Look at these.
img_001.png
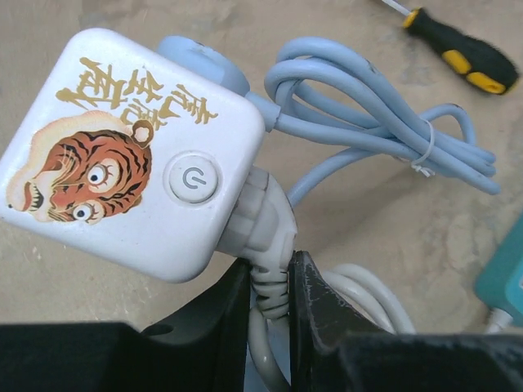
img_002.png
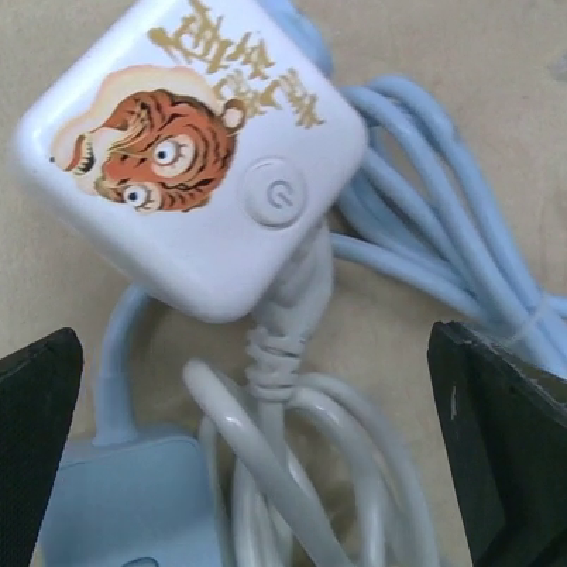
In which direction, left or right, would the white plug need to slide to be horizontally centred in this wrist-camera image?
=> Right.
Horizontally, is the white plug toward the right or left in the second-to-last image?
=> Left.
